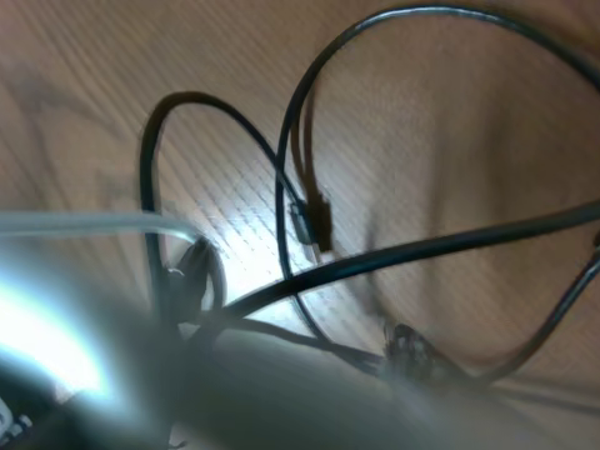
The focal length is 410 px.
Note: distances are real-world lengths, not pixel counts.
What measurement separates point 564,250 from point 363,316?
0.327 ft

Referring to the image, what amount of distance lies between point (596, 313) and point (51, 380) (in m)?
0.36

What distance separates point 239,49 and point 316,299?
0.15 m

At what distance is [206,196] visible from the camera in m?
0.24

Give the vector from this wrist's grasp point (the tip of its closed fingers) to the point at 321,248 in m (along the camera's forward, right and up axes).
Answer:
(0.130, 0.019, 0.022)

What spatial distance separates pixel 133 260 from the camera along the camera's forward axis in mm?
260

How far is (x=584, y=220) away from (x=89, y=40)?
29.1cm

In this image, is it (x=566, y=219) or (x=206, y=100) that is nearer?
(x=566, y=219)

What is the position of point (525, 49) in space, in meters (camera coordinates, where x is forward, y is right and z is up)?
(0.186, 0.100, 0.078)

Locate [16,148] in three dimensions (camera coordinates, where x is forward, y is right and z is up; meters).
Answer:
(0.276, -0.204, 0.056)

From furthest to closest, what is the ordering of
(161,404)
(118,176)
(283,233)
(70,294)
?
(70,294) → (118,176) → (283,233) → (161,404)

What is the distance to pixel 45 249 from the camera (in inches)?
10.95

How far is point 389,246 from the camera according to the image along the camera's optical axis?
0.706ft

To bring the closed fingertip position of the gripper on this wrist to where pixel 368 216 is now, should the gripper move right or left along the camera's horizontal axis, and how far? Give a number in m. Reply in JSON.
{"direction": "right", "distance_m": 0.042}

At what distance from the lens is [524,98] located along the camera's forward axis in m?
0.19

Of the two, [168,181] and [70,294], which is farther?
[70,294]

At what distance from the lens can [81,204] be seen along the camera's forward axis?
0.27 m

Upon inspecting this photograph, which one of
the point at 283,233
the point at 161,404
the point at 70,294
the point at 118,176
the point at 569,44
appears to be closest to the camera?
the point at 161,404

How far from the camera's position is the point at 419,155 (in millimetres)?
204

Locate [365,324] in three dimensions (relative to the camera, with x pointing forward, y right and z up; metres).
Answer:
(0.225, 0.035, -0.054)

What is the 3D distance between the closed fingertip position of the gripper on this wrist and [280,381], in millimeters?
162

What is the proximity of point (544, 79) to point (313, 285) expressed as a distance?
145mm

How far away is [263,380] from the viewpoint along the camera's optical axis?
0.25 m

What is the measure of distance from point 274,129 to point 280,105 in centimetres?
1.3

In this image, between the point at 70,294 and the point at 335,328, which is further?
the point at 70,294

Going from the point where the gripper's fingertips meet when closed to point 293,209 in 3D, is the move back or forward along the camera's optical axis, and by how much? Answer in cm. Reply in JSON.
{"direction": "forward", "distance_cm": 13.0}

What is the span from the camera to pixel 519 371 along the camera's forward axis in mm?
207
